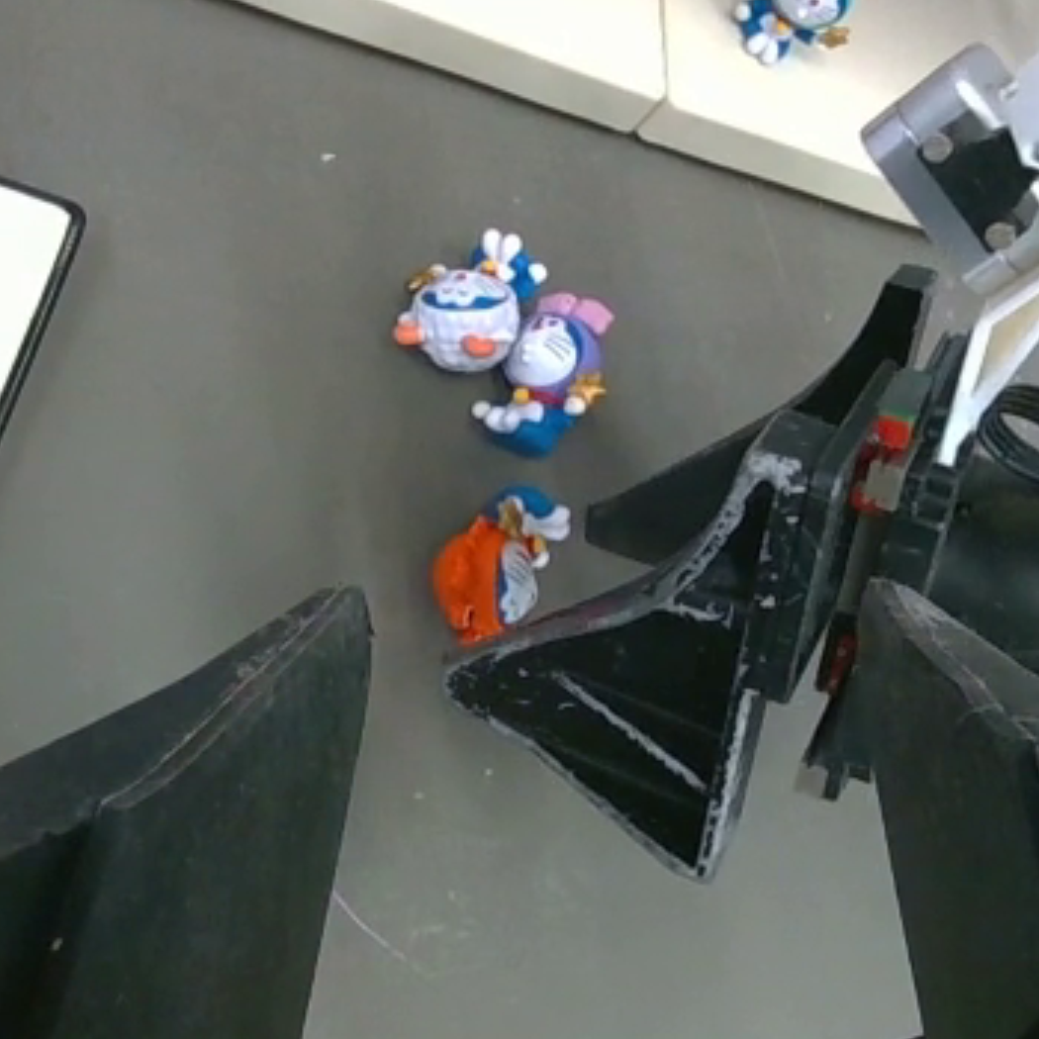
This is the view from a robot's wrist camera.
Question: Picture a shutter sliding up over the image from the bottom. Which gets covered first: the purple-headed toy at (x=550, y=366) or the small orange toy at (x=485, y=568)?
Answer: the small orange toy

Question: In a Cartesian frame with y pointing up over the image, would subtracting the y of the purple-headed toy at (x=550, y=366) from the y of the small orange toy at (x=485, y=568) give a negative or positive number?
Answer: negative

